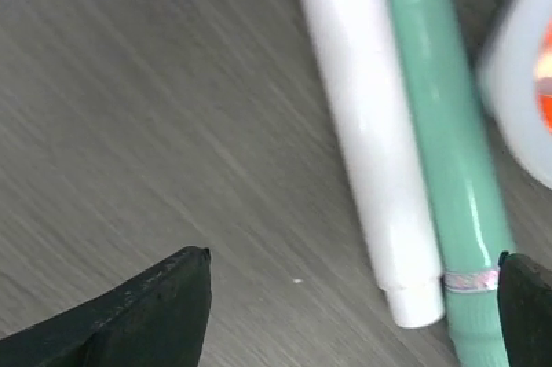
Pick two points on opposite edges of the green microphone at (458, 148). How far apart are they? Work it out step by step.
True span ≈ 3.1 cm
Endpoints: (420, 156), (488, 143)
Span in pixels = √((488 − 420)² + (156 − 143)²) = 69 px
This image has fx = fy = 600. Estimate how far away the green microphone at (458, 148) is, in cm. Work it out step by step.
Depth = focal length × true span ÷ span in pixels = 600 × 3.1 ÷ 69 = 27.0 cm
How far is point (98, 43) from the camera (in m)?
0.240
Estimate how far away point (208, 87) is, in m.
0.255
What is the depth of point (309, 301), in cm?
27.9
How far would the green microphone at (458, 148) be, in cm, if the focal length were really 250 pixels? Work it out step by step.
Depth = focal length × true span ÷ span in pixels = 250 × 3.1 ÷ 69 = 11.2 cm
